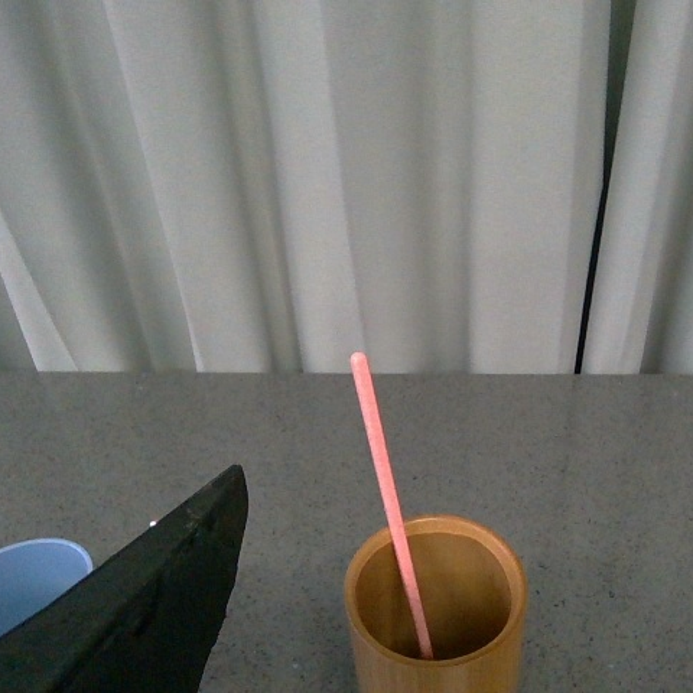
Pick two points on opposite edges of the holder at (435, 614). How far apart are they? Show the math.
Real size ≈ 7.8 cm
Edges: (345, 604), (526, 604)
Size in the image = 526 − 345 = 181 px
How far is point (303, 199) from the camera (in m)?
0.554
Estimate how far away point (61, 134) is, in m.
0.554
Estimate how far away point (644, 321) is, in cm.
63.2
